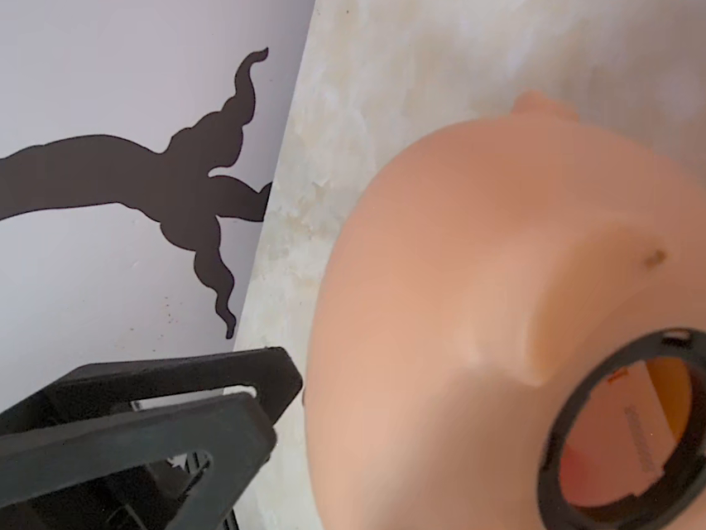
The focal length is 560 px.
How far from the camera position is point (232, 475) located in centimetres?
13.6

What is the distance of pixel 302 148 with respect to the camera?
40.8 cm

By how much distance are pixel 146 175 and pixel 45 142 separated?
0.07m

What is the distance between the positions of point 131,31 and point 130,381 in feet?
1.05

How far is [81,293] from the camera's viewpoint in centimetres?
49.6

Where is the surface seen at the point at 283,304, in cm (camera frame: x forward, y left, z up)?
(41.3, 4.8, -2.8)

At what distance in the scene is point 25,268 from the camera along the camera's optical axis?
472 millimetres

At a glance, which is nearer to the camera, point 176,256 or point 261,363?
point 261,363

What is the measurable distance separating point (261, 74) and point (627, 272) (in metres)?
0.44

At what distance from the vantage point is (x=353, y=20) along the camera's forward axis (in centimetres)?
35.4

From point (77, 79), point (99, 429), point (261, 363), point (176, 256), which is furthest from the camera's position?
point (176, 256)

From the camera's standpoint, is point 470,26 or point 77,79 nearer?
point 470,26

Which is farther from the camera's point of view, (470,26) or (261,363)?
(470,26)

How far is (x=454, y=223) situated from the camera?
3.65 inches

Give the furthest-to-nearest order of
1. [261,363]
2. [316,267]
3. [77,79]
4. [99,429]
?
[77,79] > [316,267] > [261,363] > [99,429]

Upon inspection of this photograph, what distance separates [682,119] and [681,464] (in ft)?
0.34

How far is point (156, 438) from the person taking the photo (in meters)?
0.13

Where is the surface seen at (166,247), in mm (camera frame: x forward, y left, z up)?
(507, 156, 12)

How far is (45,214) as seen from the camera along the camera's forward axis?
0.46m

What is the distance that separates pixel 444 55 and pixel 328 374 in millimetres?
194

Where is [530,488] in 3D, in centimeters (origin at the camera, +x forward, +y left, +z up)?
(8.4, -2.9, -3.3)

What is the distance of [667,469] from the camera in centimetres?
9.4

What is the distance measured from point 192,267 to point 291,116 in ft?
0.56
